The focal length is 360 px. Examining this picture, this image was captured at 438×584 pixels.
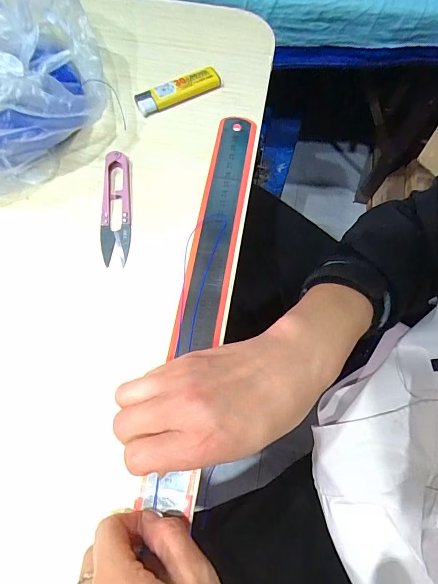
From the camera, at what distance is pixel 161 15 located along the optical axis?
38.4cm

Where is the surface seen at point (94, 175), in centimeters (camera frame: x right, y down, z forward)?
(-10.7, -10.1, 31.2)

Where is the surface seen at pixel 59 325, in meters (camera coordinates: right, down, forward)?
(-0.129, 0.027, 0.292)

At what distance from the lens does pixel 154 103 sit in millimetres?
331

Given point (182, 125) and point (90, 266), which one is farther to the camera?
point (182, 125)

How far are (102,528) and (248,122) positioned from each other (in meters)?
0.329

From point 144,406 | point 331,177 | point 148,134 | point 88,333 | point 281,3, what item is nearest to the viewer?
point 144,406

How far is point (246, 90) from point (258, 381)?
0.286 metres

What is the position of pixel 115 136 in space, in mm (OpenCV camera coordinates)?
(-95, -142, 331)

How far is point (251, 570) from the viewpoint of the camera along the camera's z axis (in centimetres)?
34.9

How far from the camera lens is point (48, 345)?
0.289m

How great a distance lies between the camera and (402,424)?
324 mm

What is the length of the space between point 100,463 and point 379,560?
0.270 m

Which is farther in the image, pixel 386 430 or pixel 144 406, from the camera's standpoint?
pixel 386 430

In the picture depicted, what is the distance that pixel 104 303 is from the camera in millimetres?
299

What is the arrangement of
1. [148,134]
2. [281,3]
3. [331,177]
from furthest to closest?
[331,177] → [281,3] → [148,134]

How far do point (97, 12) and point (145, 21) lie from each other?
0.056m

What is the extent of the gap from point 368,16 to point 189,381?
1.762ft

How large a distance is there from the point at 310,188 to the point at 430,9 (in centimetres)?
45.9

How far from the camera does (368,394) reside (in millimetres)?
330

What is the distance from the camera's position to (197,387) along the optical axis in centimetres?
19.9

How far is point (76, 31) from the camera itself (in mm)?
305

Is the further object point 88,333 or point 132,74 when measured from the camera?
point 132,74
